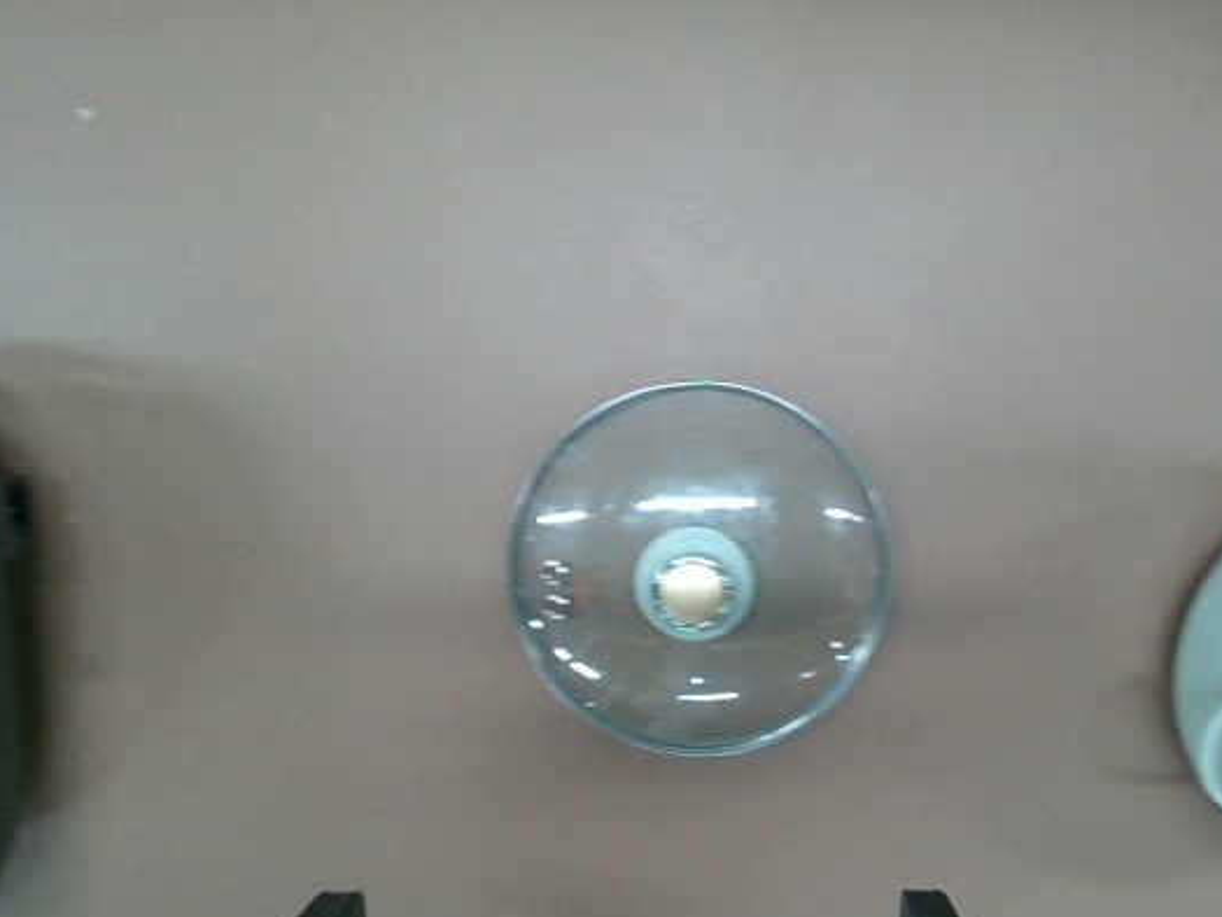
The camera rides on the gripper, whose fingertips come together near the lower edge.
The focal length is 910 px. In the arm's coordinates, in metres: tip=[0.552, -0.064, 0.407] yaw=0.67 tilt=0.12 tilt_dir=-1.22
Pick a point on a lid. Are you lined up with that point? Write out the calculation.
Lid: at (698, 542)
Spot straight below the gripper: (702, 533)
Error right in the image ≈ -0.002 m
Error up in the image ≈ -0.005 m
Image right, in the arm's axes = (cos(yaw), sin(yaw)) = (cos(0.67), sin(0.67)) = (0.784, 0.621)
Image up, in the arm's axes = (-sin(yaw), cos(yaw)) = (-0.621, 0.784)
Move = error right × image right + error up × image up = -0.002 × (0.784, 0.621) + (-0.005) × (-0.621, 0.784) = (0.002, -0.005) m
Target = tip + move = (0.552, -0.064) + (0.002, -0.005) = (0.554, -0.069) m
Length of the move = √(0.002² + (-0.005)²) = 0.005 m
Lined up (within 0.02 m)? 0.005 < 0.02, so yes
